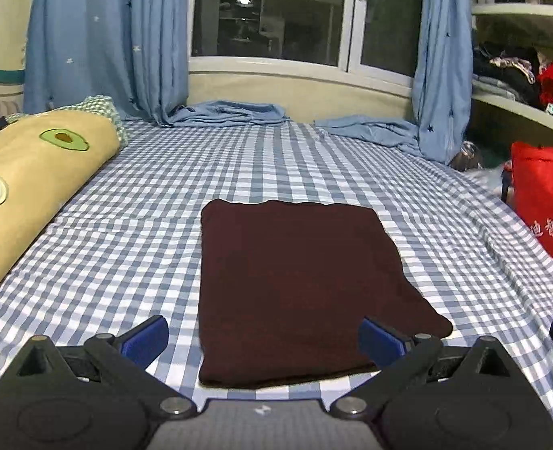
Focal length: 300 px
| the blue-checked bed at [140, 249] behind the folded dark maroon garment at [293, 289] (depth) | 0.090 m |
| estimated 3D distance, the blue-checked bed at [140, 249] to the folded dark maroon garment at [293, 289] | 0.261 m |
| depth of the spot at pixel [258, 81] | 1.332 m |
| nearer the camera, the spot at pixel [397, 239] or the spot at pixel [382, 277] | the spot at pixel [382, 277] |
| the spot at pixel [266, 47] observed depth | 1.353 m |
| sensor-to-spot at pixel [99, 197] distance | 0.588 m |
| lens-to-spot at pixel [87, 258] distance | 0.408 m |
